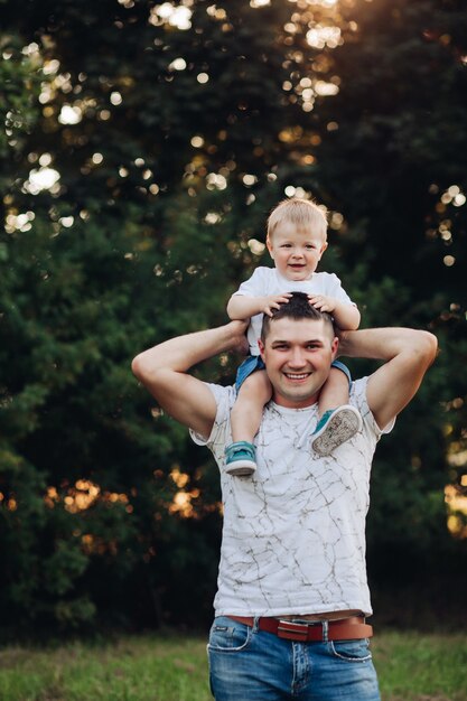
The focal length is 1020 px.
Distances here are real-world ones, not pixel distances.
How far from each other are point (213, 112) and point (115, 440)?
13.5 feet

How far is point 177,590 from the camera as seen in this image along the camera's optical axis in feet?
35.9

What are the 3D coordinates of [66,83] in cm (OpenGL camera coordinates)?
(-198, 317, -1211)

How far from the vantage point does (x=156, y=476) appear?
10.2 meters

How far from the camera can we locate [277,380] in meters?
2.98

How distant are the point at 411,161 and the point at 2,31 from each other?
4631 mm

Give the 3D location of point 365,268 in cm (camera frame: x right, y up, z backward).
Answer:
(141, 88, -1092)

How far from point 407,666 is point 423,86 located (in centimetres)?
676

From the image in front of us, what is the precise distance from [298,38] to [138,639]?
6.96m

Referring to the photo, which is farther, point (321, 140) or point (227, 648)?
point (321, 140)

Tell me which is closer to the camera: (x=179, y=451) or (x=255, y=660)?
(x=255, y=660)

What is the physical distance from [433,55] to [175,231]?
3677mm

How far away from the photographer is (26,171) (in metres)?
11.3

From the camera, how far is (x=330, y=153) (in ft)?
40.2

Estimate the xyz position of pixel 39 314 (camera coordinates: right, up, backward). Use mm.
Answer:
(-1768, 332, -9312)

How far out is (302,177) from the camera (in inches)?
455

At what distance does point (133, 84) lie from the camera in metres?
11.6

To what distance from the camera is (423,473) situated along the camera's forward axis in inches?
443

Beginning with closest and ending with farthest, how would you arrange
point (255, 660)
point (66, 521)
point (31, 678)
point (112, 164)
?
1. point (255, 660)
2. point (31, 678)
3. point (66, 521)
4. point (112, 164)

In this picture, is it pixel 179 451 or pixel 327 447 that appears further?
pixel 179 451

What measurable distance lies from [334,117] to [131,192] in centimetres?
276

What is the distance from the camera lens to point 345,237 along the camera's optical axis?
38.7 feet

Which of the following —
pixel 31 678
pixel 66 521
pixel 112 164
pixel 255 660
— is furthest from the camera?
pixel 112 164
